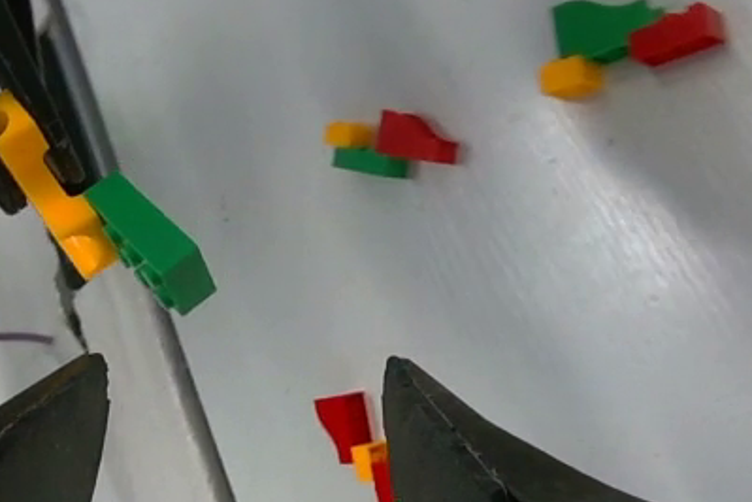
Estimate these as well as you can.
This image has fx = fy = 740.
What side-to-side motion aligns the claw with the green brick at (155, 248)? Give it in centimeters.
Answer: From here, 1.7 cm left.
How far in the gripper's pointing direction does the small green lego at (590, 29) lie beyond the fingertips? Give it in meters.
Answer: 0.144 m or so.
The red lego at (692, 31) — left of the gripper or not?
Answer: No
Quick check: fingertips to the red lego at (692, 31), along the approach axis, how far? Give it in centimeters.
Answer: 12.4 cm.
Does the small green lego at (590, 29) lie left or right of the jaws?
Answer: The answer is right.
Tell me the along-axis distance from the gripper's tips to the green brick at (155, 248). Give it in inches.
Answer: About 0.7 in, forward only.
